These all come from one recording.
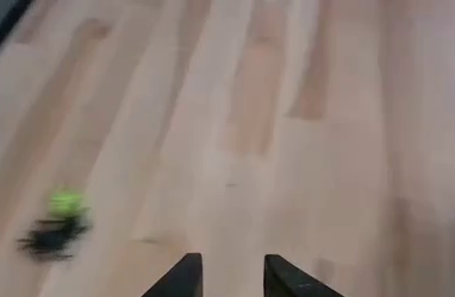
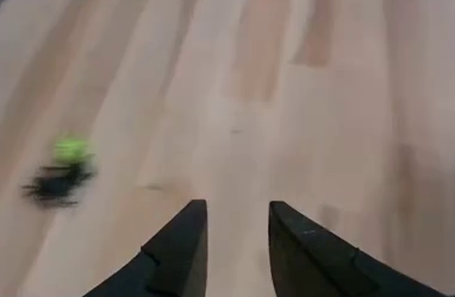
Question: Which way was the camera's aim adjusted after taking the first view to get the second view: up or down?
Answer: down

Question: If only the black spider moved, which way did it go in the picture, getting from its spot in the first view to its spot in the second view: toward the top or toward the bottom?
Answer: toward the top

